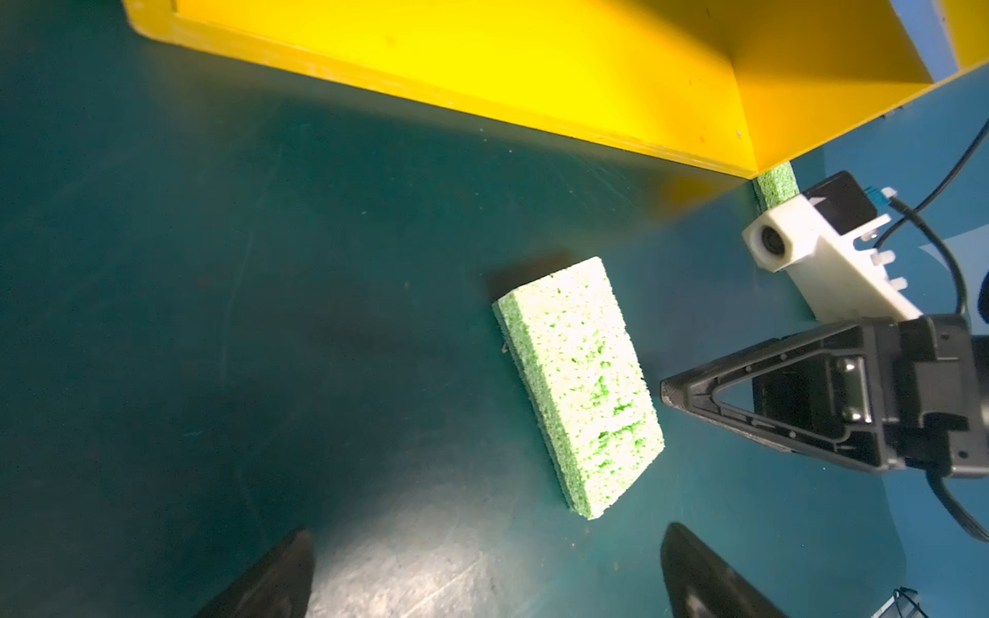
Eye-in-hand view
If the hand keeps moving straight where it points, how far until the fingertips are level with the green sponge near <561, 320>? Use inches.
Approx. 3.6 in.
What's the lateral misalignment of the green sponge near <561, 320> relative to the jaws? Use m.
0.038 m right.
